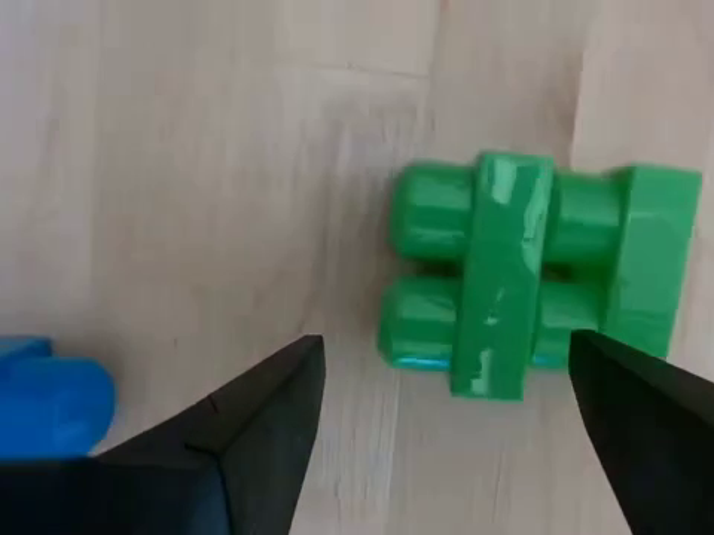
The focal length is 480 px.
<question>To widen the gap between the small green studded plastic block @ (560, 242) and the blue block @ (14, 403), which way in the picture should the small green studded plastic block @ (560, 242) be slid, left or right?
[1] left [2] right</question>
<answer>[2] right</answer>
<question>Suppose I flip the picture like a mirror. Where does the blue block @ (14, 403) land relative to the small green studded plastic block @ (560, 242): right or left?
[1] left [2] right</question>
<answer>[2] right</answer>
